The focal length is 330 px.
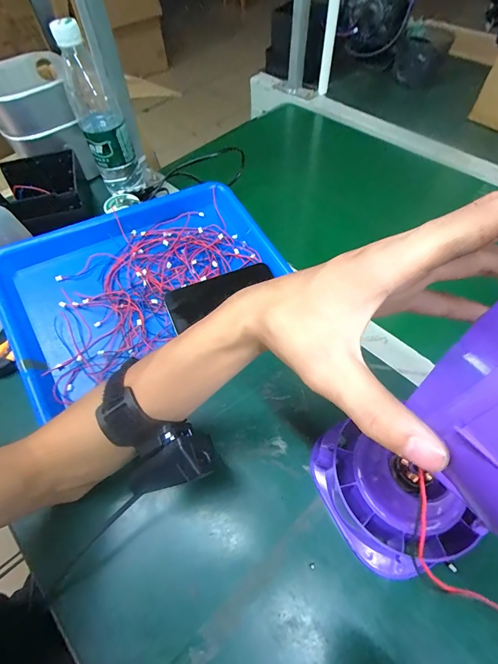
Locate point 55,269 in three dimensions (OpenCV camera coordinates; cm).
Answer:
(-25.4, -8.2, 43.6)

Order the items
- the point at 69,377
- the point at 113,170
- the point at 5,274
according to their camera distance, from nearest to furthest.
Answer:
the point at 69,377 → the point at 5,274 → the point at 113,170

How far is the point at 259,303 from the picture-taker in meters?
0.187

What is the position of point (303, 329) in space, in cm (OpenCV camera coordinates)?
(2.7, -0.1, 16.3)

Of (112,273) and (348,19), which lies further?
(348,19)

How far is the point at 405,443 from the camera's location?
0.419ft

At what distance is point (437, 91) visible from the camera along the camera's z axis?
0.754 m

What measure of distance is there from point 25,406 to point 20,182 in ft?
1.200

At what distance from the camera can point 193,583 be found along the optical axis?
0.954 ft

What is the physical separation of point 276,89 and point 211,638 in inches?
39.48

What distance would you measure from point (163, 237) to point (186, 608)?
1.357 feet

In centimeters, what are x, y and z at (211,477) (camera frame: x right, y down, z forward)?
(-3.7, 14.6, 33.3)

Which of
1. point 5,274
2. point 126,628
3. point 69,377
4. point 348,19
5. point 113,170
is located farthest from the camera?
point 348,19

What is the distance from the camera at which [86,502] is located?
323 mm

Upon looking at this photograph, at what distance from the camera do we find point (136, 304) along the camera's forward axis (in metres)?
0.410

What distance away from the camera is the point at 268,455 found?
343mm

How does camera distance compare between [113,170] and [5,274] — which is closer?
[5,274]

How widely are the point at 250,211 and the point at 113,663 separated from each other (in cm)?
97.2

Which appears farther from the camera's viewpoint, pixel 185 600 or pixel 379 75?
pixel 379 75

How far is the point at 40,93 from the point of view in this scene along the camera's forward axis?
1.558 feet

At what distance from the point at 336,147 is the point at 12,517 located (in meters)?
0.947

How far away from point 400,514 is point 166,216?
45.0 centimetres

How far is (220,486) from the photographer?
1.082ft
